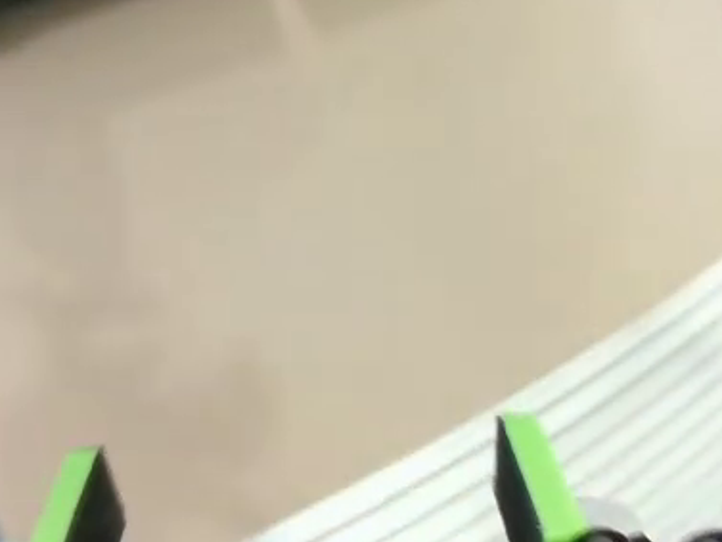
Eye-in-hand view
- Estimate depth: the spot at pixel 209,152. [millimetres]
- 413mm
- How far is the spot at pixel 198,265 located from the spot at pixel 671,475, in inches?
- 21.5in
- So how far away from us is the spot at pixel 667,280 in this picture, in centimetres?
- 50.8cm
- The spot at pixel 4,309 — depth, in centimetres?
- 37.3cm
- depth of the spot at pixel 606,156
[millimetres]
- 496mm
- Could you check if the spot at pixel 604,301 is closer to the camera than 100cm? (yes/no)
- yes
